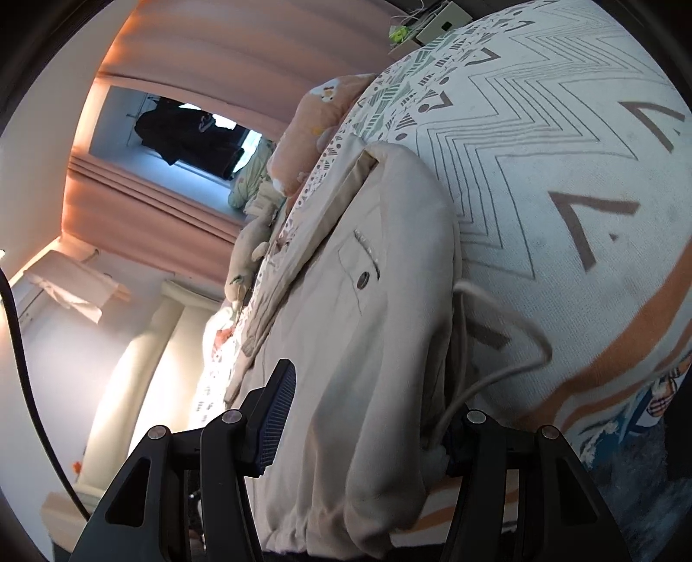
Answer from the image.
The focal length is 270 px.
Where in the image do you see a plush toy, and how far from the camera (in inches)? (249, 255), 55.8 in
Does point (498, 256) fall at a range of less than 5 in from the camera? Yep.
